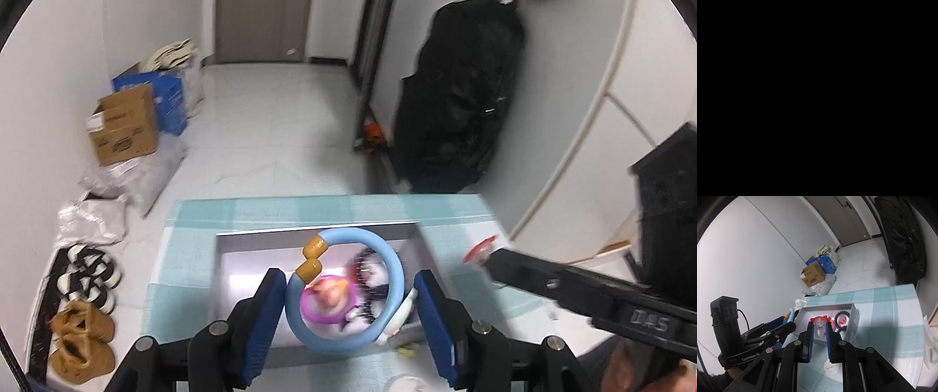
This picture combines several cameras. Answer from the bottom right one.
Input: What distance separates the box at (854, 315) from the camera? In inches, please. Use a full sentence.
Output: From the viewpoint of this photo, the box at (854, 315) is 7.9 in away.
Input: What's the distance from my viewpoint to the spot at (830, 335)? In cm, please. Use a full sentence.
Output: The distance between the lens and the spot at (830, 335) is 8.7 cm.
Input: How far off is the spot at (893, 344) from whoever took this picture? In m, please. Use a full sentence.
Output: Looking through the camera, the spot at (893, 344) is about 0.129 m away.
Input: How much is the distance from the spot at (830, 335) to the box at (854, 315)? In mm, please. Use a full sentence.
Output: In the real scene, the spot at (830, 335) and the box at (854, 315) are separated by 133 mm, point to point.
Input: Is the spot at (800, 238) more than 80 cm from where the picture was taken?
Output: Yes
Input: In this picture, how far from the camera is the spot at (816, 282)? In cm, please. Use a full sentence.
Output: The camera sees the spot at (816, 282) at a depth of 118.3 cm.
